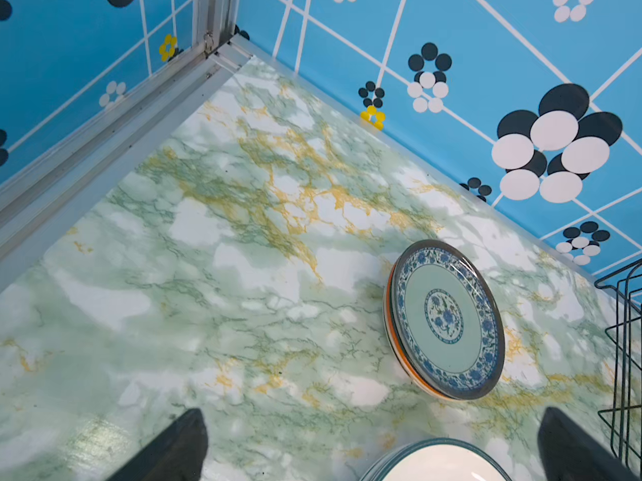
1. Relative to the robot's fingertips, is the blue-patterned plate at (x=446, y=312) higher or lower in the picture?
higher
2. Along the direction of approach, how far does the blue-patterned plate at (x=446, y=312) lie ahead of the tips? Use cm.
22.6 cm
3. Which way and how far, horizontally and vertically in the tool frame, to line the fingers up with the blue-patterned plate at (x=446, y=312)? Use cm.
8.6 cm right, 14.5 cm down
